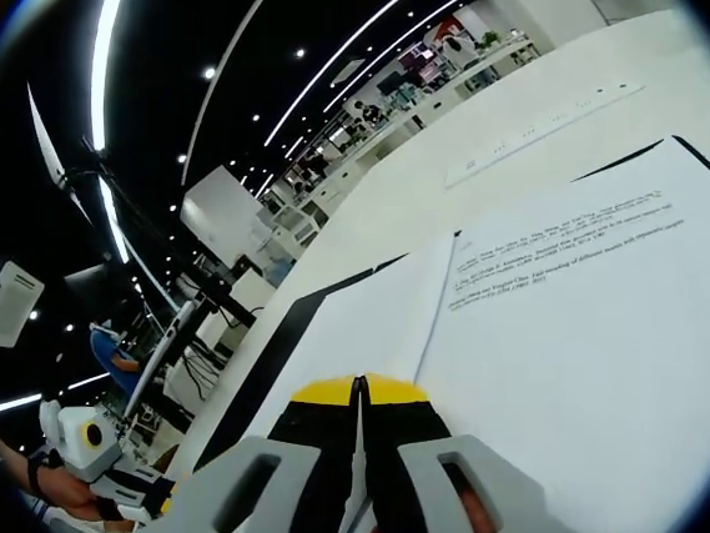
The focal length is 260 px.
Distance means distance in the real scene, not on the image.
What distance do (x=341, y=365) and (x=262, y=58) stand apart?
428.0cm

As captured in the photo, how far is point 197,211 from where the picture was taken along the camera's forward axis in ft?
13.128

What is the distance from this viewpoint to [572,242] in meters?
0.101

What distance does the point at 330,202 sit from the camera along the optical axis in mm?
2752

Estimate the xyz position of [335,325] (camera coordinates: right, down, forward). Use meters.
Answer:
(-0.020, 0.058, 0.255)

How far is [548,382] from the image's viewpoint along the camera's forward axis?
0.070 meters

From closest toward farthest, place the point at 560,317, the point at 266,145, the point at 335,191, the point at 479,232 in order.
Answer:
1. the point at 560,317
2. the point at 479,232
3. the point at 335,191
4. the point at 266,145

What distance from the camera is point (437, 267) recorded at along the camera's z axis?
187mm

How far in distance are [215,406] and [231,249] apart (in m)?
4.255

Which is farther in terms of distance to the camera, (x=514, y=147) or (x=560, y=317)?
(x=514, y=147)

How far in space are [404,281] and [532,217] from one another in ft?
0.366

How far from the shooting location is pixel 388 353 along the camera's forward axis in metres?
0.160

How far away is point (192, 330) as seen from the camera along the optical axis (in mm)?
396

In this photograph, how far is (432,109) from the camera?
1791 mm

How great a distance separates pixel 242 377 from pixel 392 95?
5644 millimetres

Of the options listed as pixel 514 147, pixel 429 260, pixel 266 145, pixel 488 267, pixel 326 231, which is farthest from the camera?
pixel 266 145

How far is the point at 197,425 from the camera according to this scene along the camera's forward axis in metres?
0.346

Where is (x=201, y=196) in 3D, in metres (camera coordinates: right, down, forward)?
(-2.738, -1.242, 4.027)

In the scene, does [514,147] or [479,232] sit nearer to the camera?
[479,232]

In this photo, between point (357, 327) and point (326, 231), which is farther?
point (326, 231)

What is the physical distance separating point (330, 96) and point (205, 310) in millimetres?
5914

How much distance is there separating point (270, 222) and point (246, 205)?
1.096 m

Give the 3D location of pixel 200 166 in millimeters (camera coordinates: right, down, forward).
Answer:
(-2811, -1808, 3958)
